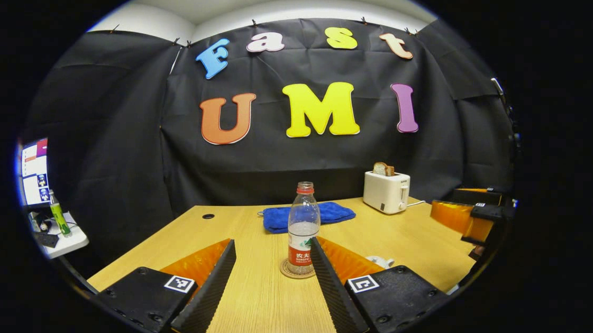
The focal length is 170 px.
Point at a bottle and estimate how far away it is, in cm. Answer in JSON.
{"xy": [305, 211], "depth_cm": 26.4}
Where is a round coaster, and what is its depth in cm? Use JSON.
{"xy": [286, 272], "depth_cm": 28.9}
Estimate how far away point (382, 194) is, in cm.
53.5
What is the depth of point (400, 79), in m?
0.607
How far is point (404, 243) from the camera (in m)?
0.307
